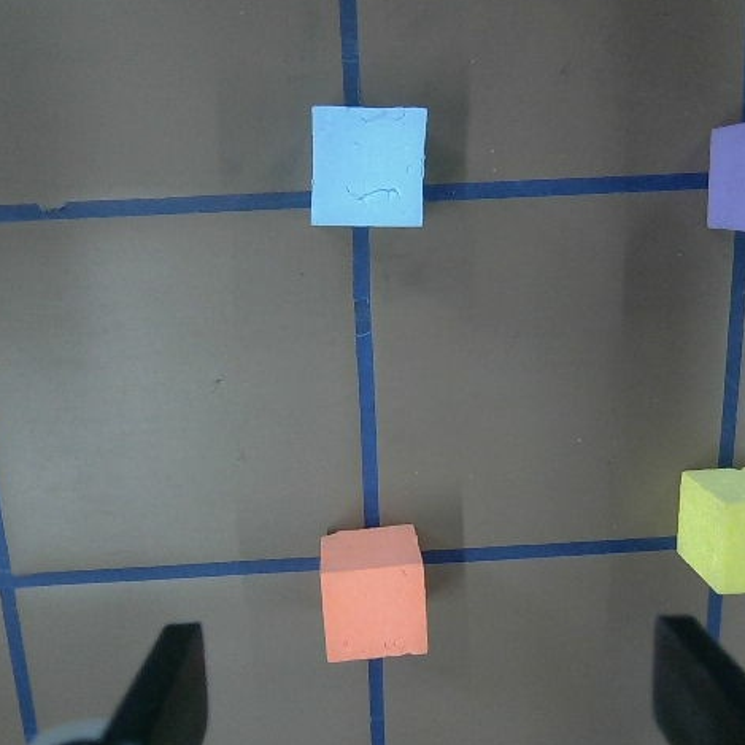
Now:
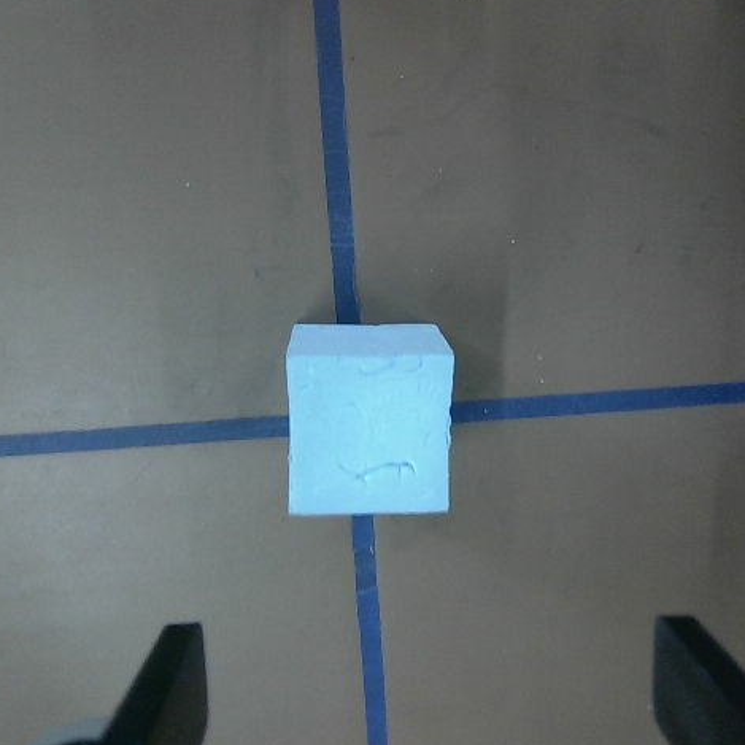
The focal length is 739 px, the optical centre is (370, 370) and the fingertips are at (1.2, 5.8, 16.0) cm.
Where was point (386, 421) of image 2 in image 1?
[380, 156]
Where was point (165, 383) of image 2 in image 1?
[220, 163]
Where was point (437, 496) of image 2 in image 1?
[414, 214]
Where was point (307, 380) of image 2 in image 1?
[325, 124]
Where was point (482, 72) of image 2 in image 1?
out of view
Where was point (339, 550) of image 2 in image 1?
[343, 301]
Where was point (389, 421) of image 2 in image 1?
[382, 156]
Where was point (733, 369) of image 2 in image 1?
[633, 165]
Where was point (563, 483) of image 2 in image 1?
[510, 251]
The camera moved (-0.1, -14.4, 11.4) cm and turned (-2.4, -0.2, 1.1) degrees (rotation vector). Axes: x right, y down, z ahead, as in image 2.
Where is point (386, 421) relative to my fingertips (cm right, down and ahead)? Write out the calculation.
Same point in image 1: (380, 156)
Lens distortion: small
With the camera's turn undone = (380, 156) rotated by (2.4, 0.2, -1.1) degrees = (378, 122)
Parallax in y = 122 - 421 = -299 px
Pixels from centre = 122 - 370 = -248 px
Depth = (focal length * move down - pixels from centre * move ahead) / parallax = (739 * (-14.4) - (-248) * 11.4) / (-299) = (-10641.6 - (-2827.2)) / (-299) = -7814.4 / (-299) = 26.1 cm
Right of the camera = (x - centre x) * depth / focal length = (386 - 370) * 26.1 / 739 = 0.6 cm
Down from the camera = (y - centre y) * depth / focal length = (421 - 370) * 26.1 / 739 = 1.8 cm
From the fingertips = (right, down, depth) - fingertips = (0.6, 1.8, 26.1) - (1.2, 5.8, 16.0) = (-0.6, -4.0, 10.1) cm
If I closed now, would that point be between the fingertips? no
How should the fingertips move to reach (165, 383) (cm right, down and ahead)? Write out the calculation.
Same point in image 1: (220, 163)
Lens distortion: small
With the camera's turn undone = (220, 163) rotated by (2.4, 0.2, -1.1) degrees = (217, 132)
Parallax in y = 132 - 383 = -251 px
Pixels from centre = 132 - 370 = -238 px
Depth = (focal length * move down - pixels from centre * move ahead) / parallax = (739 * (-14.4) - (-238) * 11.4) / (-251) = (-10641.6 - (-2713.2)) / (-251) = -7928.4 / (-251) = 31.6 cm
Right of the camera = (x - centre x) * depth / focal length = (165 - 370) * 31.6 / 739 = -8.8 cm
Down from the camera = (y - centre y) * depth / focal length = (383 - 370) * 31.6 / 739 = 0.6 cm
From the fingertips = (right, down, depth) - fingertips = (-8.8, 0.6, 31.6) - (1.2, 5.8, 16.0) = (-10.0, -5.2, 15.6) cm
If I closed now, would that point be between the fingertips? no
